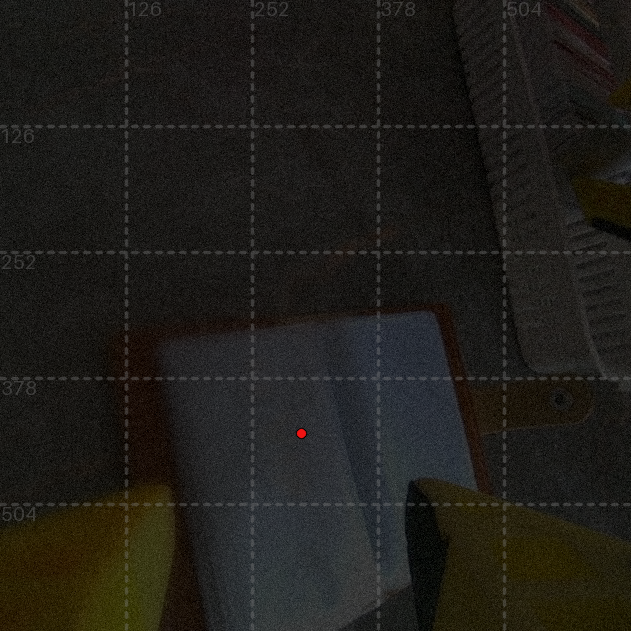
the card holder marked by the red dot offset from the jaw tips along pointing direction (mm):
64
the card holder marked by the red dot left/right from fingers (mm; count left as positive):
-4
